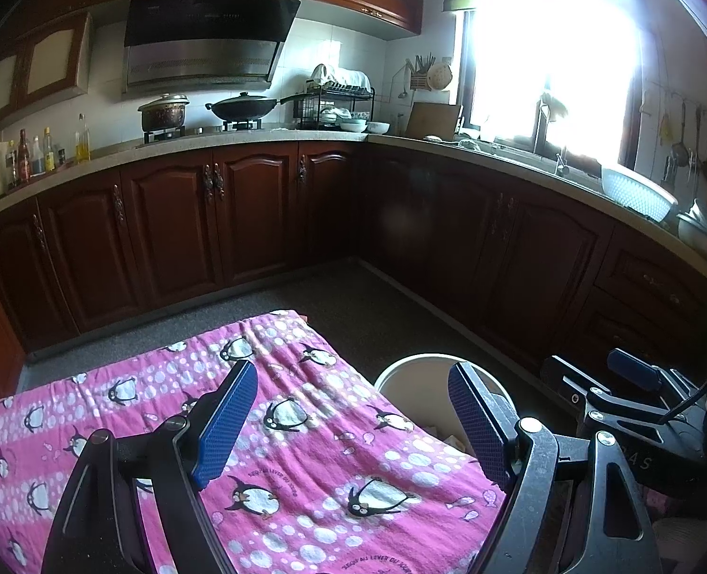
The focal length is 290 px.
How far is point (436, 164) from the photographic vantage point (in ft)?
3.729

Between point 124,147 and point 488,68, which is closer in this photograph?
point 124,147

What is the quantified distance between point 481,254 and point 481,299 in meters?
0.193

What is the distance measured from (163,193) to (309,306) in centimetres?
85.5

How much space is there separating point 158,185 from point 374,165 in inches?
41.04

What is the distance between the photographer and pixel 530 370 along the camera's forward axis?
1.015 metres

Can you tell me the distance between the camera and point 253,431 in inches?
11.61

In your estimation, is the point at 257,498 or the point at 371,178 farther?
the point at 371,178

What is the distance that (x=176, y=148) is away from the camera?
2.940 ft

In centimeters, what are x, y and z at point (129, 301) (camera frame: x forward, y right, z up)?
(103.3, -100.7, -5.9)

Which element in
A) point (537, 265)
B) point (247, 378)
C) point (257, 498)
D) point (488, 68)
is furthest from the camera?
point (488, 68)

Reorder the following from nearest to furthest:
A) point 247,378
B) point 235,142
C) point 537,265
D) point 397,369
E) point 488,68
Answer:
point 247,378 → point 397,369 → point 537,265 → point 235,142 → point 488,68

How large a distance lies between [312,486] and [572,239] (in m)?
1.000

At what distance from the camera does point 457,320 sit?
1.291 metres

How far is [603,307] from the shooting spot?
718 millimetres

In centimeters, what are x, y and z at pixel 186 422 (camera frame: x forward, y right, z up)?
(7.6, -5.4, -4.3)

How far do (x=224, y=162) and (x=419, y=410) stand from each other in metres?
1.147

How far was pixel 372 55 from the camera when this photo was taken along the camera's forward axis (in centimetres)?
170.5

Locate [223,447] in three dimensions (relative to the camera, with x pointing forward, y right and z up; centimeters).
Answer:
(8.2, -4.5, -5.5)

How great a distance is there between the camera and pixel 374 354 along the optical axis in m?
1.167

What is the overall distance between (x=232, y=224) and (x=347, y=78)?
1.199 metres

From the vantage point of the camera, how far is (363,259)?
1729 mm
